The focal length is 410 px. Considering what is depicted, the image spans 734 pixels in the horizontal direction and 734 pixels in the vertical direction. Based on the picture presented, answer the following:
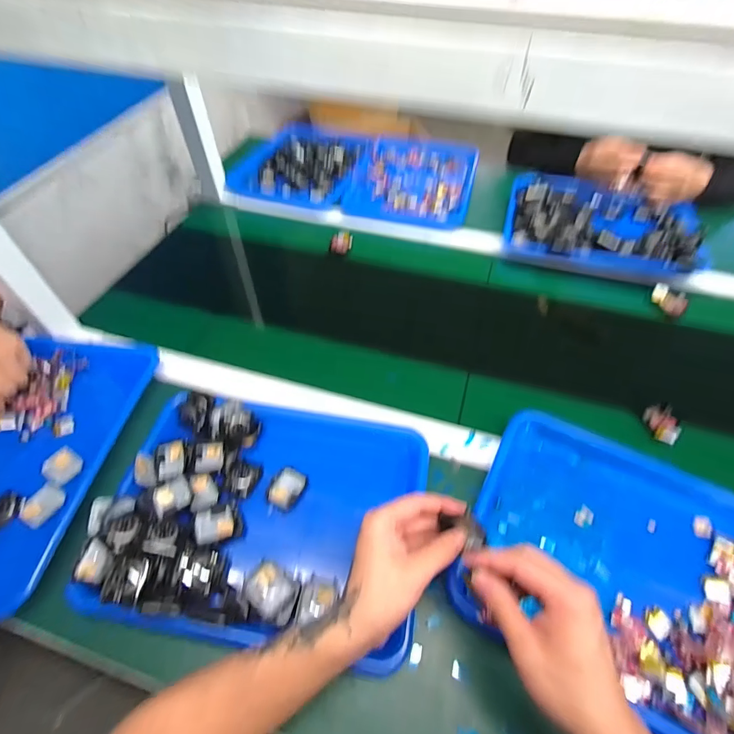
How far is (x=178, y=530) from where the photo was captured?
416 millimetres

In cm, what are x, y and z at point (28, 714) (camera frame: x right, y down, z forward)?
(-73.3, 75.1, 89.3)

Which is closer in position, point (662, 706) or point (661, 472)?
point (662, 706)

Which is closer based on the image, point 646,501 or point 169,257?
point 646,501

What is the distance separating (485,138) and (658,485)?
112.1 centimetres

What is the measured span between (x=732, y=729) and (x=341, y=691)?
330mm

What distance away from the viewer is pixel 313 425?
514 mm

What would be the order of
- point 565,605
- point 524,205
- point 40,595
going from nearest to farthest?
point 565,605 < point 40,595 < point 524,205

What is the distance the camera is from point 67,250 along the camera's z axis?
124.6cm

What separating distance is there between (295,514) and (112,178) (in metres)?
1.353

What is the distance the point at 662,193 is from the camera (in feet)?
2.486

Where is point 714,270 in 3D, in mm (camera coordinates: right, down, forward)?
(1095, -303, 1299)

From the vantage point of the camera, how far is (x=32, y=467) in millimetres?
483

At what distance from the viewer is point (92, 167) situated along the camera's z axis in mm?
1221

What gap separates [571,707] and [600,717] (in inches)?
0.66

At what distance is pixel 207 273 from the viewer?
0.921m

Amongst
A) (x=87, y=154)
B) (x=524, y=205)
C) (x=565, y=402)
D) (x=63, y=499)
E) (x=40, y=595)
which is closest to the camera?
(x=40, y=595)

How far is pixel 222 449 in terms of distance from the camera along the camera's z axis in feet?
1.629

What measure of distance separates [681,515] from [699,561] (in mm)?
47

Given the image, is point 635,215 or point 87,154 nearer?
point 635,215

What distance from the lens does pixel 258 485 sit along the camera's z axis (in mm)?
473

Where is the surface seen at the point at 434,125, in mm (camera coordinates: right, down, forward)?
(214, -773, 1317)

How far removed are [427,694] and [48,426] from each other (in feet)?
1.720
